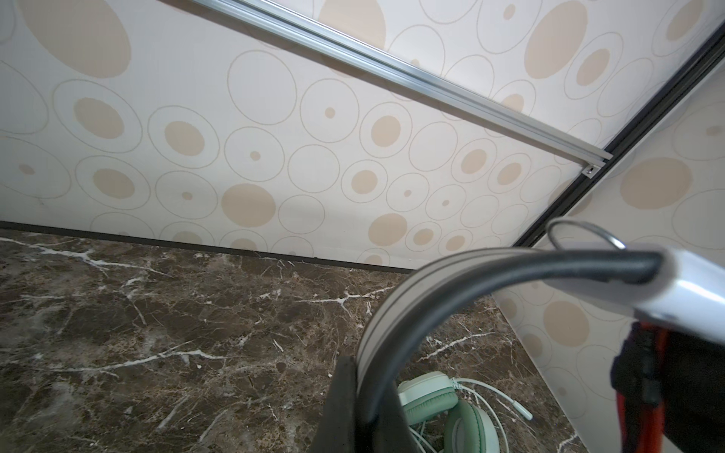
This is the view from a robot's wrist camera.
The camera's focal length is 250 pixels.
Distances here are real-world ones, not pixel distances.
What is the distance between the point at x=313, y=148 and the point at x=458, y=145, measured point to point? Tell me briefly.
Answer:
Just about 11.9 inches.
camera to the point at x=313, y=148 distance pls
Answer in a sentence.
Answer:
That's 19.0 inches.
what depth is the point at x=110, y=63 at
Tell me briefly.
Answer:
Roughly 13.7 inches from the viewpoint.
Report the depth value at the point at x=458, y=145. Tell me briefly.
Answer:
Roughly 21.0 inches.
